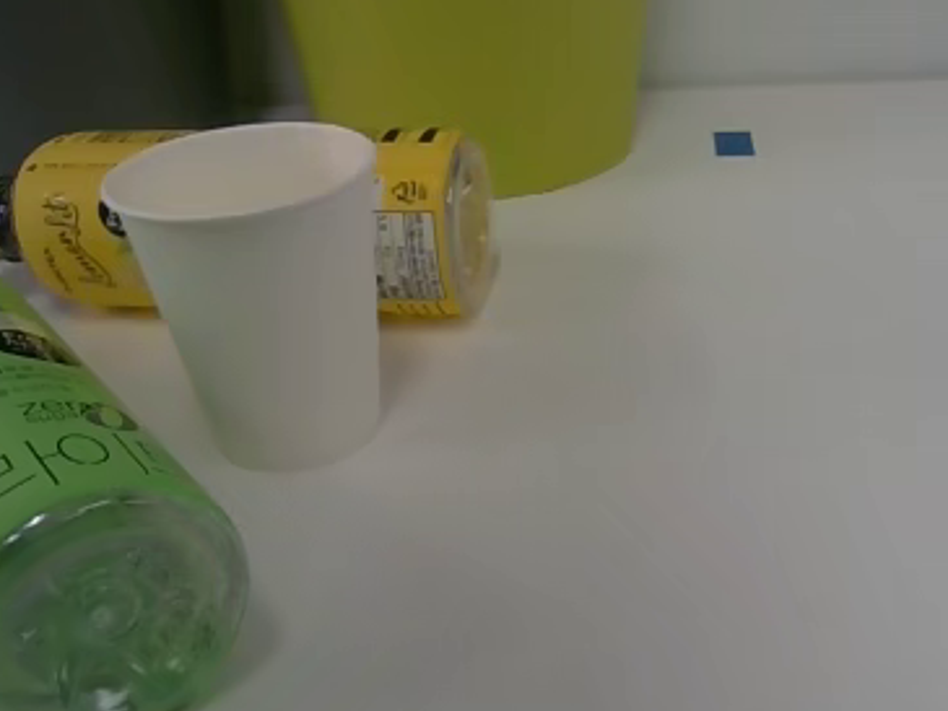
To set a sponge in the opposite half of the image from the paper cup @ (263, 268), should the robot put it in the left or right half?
right
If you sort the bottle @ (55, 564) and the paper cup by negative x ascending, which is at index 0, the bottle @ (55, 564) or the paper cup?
the paper cup
